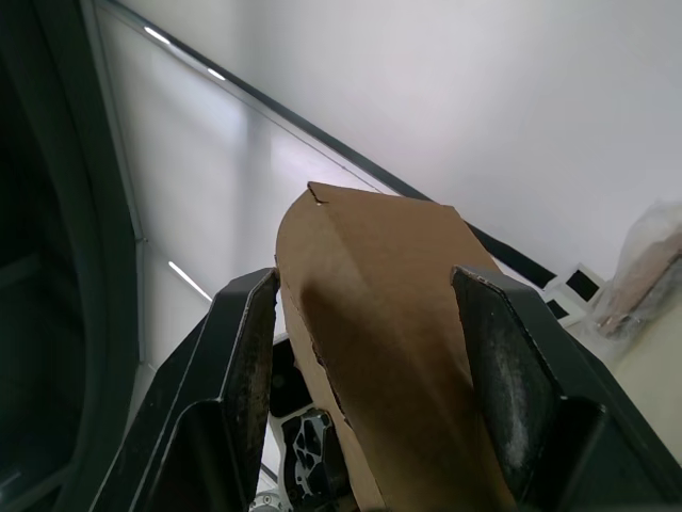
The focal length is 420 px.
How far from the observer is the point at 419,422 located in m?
0.08

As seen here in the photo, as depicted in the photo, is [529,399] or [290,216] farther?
[290,216]

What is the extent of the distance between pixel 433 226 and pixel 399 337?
5.0 centimetres

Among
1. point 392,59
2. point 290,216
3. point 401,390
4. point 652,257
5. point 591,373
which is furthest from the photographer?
point 392,59

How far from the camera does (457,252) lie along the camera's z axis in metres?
0.12

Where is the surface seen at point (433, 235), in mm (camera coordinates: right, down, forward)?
(28, -5, 125)

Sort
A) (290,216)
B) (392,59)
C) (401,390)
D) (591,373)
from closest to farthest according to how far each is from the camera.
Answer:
(591,373) < (401,390) < (290,216) < (392,59)

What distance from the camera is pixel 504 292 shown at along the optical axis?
0.07 metres

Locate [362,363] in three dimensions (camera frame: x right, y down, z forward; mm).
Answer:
(5, 25, 93)

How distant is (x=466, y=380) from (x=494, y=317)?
0.74 inches

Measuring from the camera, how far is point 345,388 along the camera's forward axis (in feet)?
0.31

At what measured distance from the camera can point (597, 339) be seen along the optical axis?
0.56 meters

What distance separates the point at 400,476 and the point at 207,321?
0.05 m

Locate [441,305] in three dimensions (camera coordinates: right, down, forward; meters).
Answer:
(0.024, 0.013, 0.101)

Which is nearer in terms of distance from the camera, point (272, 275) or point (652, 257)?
point (272, 275)

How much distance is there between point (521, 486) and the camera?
2.69 inches

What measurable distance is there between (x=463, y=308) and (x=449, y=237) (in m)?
0.04

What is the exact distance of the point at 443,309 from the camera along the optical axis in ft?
0.33

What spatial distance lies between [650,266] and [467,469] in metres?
0.57

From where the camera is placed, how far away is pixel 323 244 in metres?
0.11

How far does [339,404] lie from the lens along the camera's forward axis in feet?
0.32

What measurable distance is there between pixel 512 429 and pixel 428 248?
58 mm
